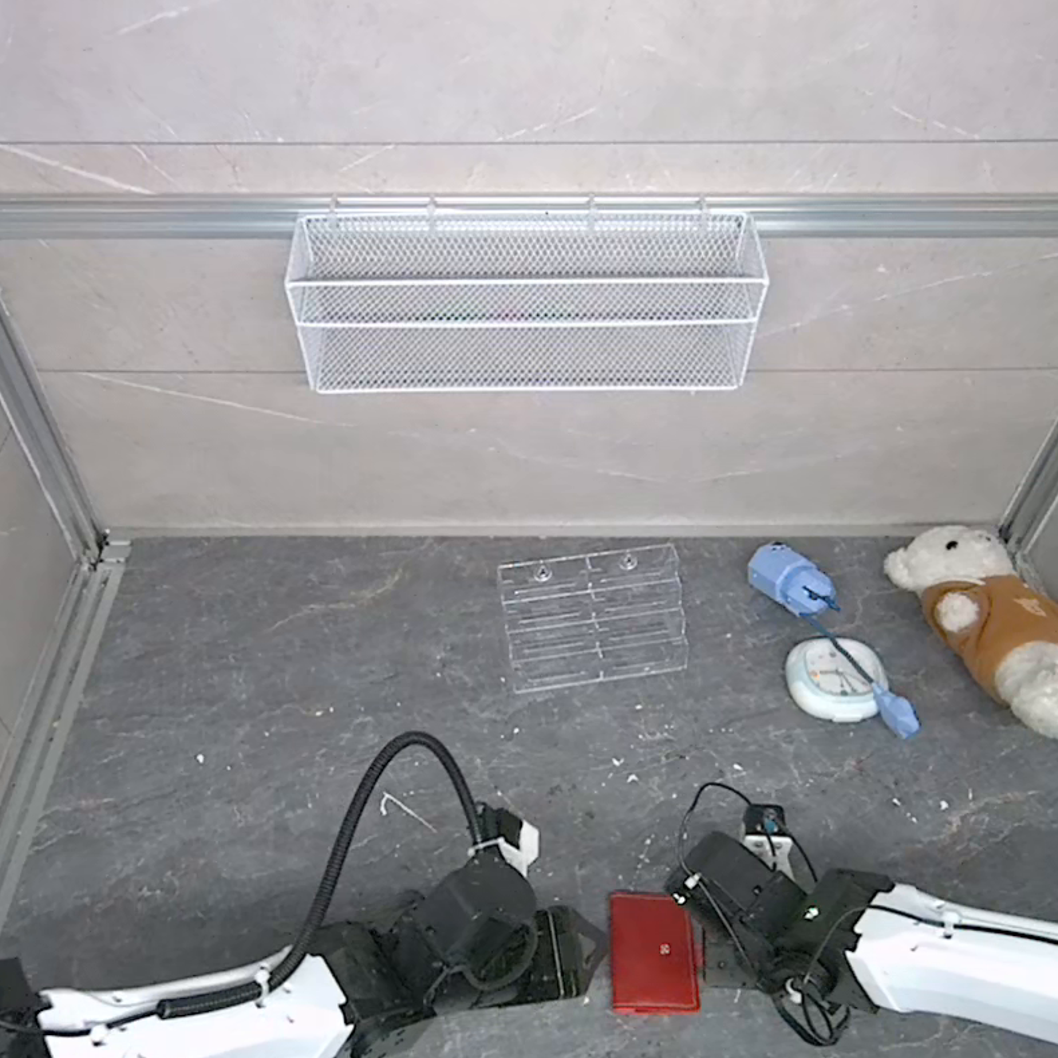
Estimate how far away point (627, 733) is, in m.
1.049
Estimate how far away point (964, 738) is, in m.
1.049
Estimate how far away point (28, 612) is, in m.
1.172
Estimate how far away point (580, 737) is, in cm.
104.5
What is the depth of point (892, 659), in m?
1.114
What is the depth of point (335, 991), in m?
0.587
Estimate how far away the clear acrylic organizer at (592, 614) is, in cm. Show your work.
Endpoints: (583, 548), (602, 680)
True size ~ 14.9 cm
Size in pixels = sqrt((602 - 583)**2 + (680 - 548)**2) = 133 px
Focal length ~ 980 px
Distance = focal length * true size / size in pixels = 980 * 14.9 / 133 = 109.8 cm
